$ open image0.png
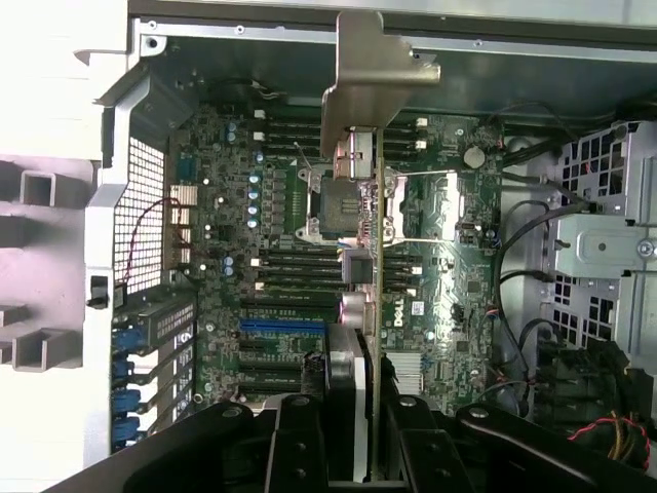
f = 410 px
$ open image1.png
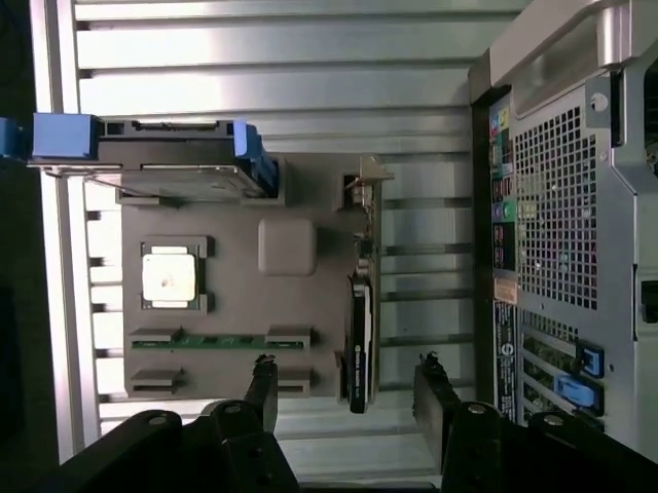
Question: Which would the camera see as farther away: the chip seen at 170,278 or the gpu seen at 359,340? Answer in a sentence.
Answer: Of the two, the chip seen at 170,278 and the gpu seen at 359,340, the farther is the chip.

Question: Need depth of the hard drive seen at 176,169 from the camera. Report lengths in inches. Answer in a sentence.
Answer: The distance between the lens and the hard drive seen at 176,169 is 7.6 in.

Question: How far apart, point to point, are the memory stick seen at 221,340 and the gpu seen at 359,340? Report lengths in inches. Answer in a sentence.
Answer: The estimated distance from the gpu seen at 359,340 to the memory stick seen at 221,340 is 4.8 in.

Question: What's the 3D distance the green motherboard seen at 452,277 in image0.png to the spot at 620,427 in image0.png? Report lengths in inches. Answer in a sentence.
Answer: The real-world distance between the green motherboard seen at 452,277 in image0.png and the spot at 620,427 in image0.png is approximately 6.7 in.

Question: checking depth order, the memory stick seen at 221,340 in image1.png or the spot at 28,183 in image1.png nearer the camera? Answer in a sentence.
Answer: Between the memory stick seen at 221,340 in image1.png and the spot at 28,183 in image1.png, the one that comes first in depth is the memory stick seen at 221,340 in image1.png.

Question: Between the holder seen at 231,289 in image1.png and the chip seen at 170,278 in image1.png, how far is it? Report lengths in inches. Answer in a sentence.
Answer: The 3D distance between the chip seen at 170,278 in image1.png and the holder seen at 231,289 in image1.png comes to 2.0 in.

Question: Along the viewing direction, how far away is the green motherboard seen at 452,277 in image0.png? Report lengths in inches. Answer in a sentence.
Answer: The camera is separated from the green motherboard seen at 452,277 in image0.png by 15.1 in.

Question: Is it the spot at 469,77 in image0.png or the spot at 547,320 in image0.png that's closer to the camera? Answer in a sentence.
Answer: Of the spot at 469,77 in image0.png and the spot at 547,320 in image0.png, nearest the camera position is the spot at 469,77 in image0.png.

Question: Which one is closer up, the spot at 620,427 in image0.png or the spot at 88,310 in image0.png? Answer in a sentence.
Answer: Between the spot at 620,427 in image0.png and the spot at 88,310 in image0.png, the one more in the foreground is the spot at 88,310 in image0.png.

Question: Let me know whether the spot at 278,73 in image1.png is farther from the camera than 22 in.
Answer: no

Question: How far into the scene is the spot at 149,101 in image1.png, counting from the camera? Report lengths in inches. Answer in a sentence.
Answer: The spot at 149,101 in image1.png appears at a camera distance of 13.4 in.

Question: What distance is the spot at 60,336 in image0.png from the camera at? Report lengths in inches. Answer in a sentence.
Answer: The depth at the spot at 60,336 in image0.png is 14.8 in.

